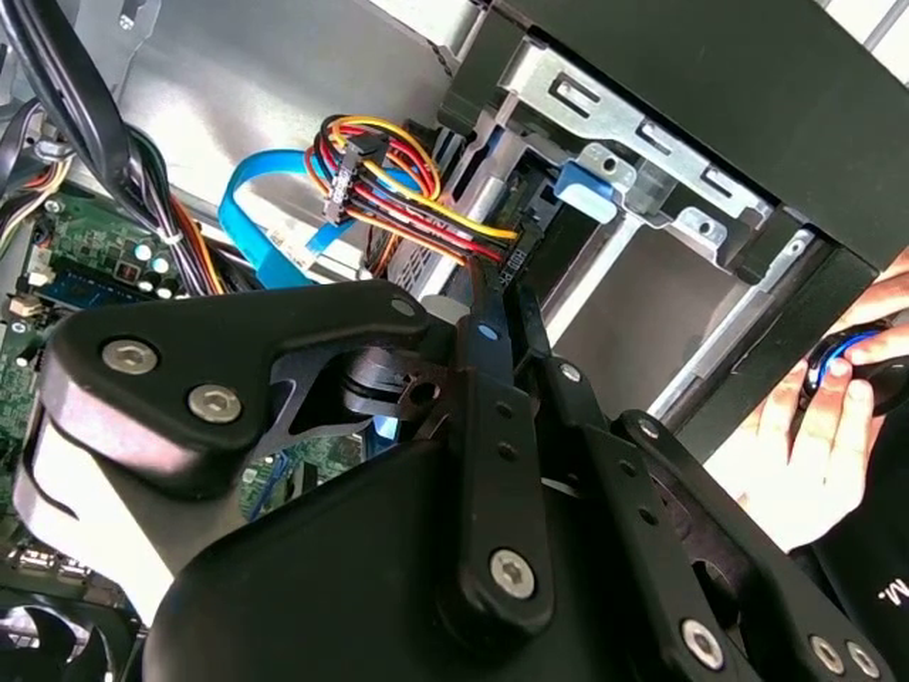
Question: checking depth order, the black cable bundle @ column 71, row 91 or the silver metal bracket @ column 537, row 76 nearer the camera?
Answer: The silver metal bracket.

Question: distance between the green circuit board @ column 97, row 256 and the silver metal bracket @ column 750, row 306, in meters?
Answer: About 0.29 m.

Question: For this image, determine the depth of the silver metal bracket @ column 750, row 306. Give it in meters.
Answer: About 0.16 m.

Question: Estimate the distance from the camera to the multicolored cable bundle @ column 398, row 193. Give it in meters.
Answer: About 0.15 m.

